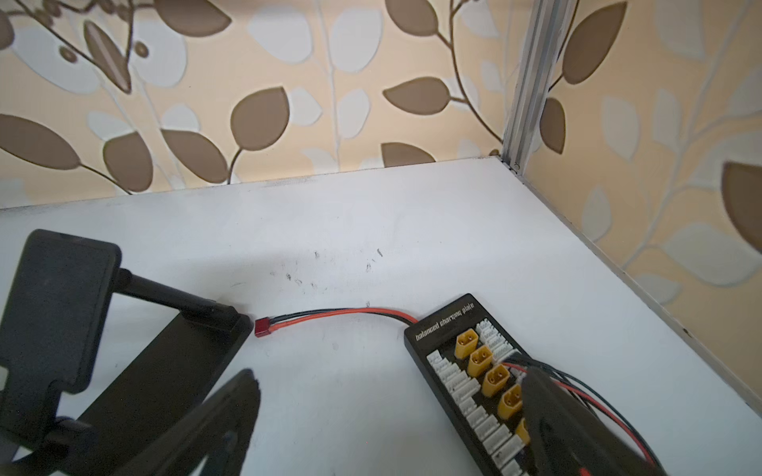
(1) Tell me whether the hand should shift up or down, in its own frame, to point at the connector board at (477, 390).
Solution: down
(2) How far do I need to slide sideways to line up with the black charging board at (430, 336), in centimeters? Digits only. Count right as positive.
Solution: +3.1
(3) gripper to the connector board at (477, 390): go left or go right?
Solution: right
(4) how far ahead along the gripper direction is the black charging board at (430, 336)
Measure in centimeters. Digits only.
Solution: 8.6
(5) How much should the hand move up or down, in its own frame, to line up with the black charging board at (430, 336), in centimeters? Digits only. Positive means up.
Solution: -6.8
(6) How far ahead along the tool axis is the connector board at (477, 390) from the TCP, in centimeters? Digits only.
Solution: 4.9
